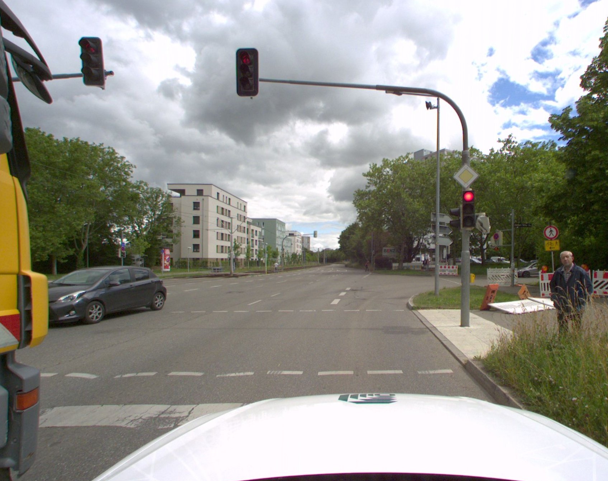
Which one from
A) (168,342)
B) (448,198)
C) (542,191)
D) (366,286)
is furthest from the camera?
(448,198)

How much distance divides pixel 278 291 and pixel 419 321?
1055 cm

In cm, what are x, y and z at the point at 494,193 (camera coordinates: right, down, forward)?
(1870, -462, 3171)

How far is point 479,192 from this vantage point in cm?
3253

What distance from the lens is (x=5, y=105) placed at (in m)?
1.60

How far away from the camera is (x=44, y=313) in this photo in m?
1.97

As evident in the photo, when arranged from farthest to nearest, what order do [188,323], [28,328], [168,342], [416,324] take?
[188,323]
[416,324]
[168,342]
[28,328]

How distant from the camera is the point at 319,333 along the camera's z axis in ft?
24.6

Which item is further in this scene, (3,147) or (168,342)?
(168,342)

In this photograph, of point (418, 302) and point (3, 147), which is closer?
point (3, 147)

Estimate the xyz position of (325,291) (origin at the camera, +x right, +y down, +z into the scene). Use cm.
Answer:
(118, 256, 1753)

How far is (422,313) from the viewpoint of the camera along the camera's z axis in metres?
9.46

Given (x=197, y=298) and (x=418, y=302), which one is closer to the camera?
(x=418, y=302)

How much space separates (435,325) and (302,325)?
317 cm

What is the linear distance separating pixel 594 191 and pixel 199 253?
7160cm

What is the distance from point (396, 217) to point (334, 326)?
40.2 metres

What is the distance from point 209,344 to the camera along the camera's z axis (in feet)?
23.1

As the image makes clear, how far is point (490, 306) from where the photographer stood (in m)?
9.86

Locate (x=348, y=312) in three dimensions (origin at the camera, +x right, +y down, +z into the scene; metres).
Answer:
(1.39, 2.16, 10.36)

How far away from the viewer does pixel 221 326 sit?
884 cm

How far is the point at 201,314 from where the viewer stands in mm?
11106

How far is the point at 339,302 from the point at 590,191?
459 inches

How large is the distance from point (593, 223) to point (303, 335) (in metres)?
18.5
